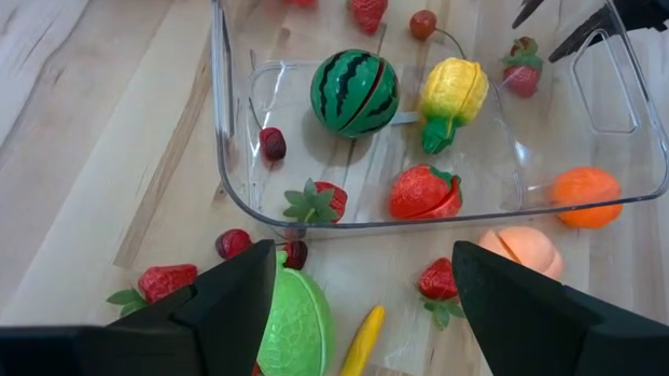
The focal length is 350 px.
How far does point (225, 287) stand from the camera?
2.83 inches

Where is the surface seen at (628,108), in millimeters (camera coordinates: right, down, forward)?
(304, -82, 359)

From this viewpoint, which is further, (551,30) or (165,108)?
(551,30)

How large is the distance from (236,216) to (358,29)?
0.20 metres

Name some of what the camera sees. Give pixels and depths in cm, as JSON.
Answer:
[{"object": "yellow banana", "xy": [360, 344], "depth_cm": 23.1}, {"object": "striped watermelon", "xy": [354, 92], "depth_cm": 22.7}, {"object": "red fruit", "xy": [424, 193], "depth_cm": 23.8}, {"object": "lime green fruit", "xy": [295, 325], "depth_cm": 19.5}, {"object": "yellow fruit", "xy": [451, 96], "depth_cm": 26.5}]

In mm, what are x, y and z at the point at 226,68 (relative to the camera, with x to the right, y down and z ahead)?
(-84, -93, 272)

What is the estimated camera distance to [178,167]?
0.25 metres

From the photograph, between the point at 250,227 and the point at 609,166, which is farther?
the point at 609,166

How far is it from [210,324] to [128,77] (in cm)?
26.2

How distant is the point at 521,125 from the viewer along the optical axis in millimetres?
324

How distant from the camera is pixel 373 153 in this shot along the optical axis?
284 mm

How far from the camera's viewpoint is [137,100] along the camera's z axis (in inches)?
10.11

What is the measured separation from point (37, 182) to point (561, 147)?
1.386 feet

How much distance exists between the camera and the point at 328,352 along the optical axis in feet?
0.65

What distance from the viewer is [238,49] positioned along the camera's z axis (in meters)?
0.29

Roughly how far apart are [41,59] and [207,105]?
0.12 metres

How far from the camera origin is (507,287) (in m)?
0.08

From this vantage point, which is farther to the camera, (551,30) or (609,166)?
(551,30)
